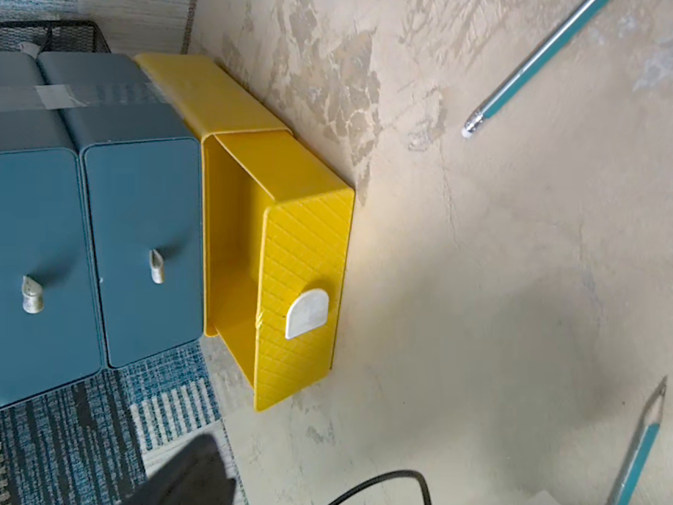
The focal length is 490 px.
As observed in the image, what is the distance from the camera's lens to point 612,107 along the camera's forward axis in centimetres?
18.5

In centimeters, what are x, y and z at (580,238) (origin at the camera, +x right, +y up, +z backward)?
(11.4, 0.5, -21.4)

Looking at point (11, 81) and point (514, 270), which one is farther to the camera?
point (11, 81)

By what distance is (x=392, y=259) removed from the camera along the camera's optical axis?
35.4 cm

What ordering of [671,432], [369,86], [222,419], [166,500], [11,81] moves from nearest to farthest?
1. [166,500]
2. [671,432]
3. [369,86]
4. [11,81]
5. [222,419]

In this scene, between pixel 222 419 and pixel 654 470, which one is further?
pixel 222 419

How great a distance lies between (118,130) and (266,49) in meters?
0.146

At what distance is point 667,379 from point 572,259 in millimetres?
63

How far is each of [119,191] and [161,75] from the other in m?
0.148

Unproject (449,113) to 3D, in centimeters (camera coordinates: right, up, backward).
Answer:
(6.5, 7.5, -27.3)

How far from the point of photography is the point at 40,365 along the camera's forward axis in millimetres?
432

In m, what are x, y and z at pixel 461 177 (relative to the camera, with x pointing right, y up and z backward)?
(0.072, 0.040, -0.275)

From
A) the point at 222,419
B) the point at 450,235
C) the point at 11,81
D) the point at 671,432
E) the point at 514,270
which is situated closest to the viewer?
the point at 671,432

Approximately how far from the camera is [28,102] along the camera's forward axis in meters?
0.413

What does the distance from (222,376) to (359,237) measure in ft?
1.547

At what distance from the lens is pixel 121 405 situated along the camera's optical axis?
88.2 cm

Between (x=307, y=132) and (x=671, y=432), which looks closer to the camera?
(x=671, y=432)

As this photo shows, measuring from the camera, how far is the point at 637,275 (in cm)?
19.3

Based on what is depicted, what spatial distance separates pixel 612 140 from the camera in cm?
18.8

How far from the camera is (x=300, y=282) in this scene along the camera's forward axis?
0.393 meters

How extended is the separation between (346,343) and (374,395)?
49mm

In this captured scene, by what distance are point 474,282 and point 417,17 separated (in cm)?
15.1

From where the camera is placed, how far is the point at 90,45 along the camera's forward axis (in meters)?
0.652
